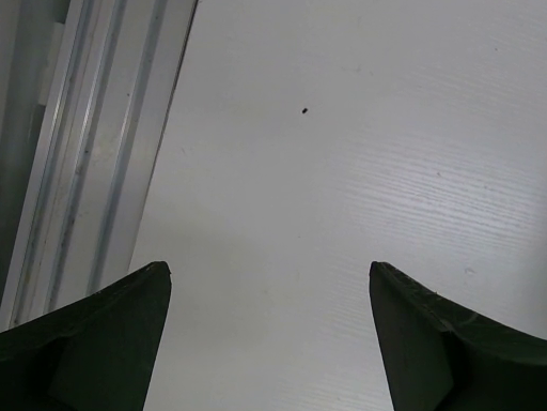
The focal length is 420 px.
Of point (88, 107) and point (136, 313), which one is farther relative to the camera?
point (88, 107)

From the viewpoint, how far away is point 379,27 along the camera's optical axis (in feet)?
1.019

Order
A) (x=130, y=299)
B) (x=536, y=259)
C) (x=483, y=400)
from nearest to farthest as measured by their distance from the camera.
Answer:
(x=483, y=400), (x=130, y=299), (x=536, y=259)

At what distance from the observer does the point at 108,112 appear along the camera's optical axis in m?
0.327

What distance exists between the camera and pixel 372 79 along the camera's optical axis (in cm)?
31.1

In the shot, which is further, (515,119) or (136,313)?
(515,119)

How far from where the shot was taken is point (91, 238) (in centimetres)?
32.7

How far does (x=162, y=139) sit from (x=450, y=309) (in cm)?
25.9

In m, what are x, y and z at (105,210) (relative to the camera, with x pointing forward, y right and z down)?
(0.326, -0.130, 0.004)

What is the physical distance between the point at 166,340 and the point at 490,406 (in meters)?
0.284

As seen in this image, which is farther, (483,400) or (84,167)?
(84,167)

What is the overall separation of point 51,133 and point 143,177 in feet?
0.271

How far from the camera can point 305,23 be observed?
0.311 m

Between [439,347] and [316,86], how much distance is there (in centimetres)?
25.7

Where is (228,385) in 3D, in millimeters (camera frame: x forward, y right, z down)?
(311, -34, 136)

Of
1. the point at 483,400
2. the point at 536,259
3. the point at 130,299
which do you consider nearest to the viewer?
the point at 483,400

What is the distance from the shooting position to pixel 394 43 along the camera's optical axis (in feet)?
1.019

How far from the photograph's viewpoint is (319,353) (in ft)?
1.018

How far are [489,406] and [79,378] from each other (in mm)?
77

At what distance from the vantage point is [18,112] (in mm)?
358

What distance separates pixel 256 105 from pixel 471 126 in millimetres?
161

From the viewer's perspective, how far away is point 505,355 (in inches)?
2.46

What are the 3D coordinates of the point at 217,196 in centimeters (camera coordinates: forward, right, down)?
(31.1, -4.1, -0.6)
